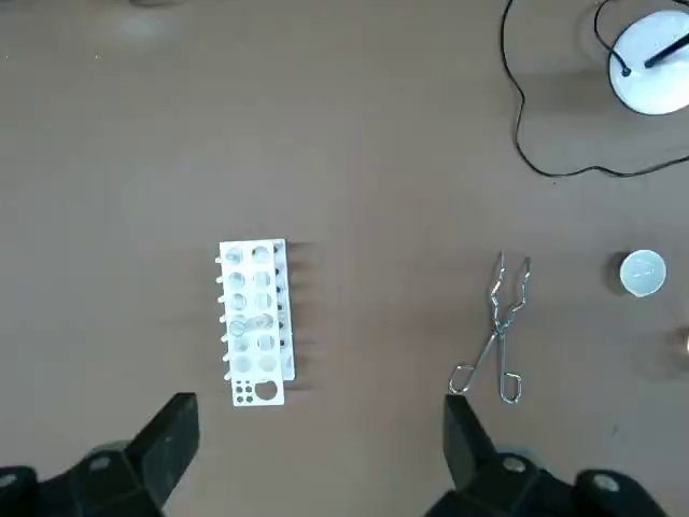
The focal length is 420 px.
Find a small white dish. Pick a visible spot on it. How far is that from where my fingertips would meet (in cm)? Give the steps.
Where the fingertips would meet: pixel (324, 400), depth: about 15.6 cm
Small white dish: pixel (642, 269), depth: about 60.4 cm
Forward = object depth - fingertip depth = 60.4 - 15.6 = 44.8 cm
Right of the fingertips: about 44.0 cm
Down from the fingertips: about -4.3 cm
Straight-line distance = sqrt(forward^2 + right^2 + down^2) = sqrt(44.8^2 + 44.0^2 + (-4.3)^2) = 62.9 cm
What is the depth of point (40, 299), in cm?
66.2
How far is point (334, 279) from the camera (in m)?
0.643
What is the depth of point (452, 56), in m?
0.606
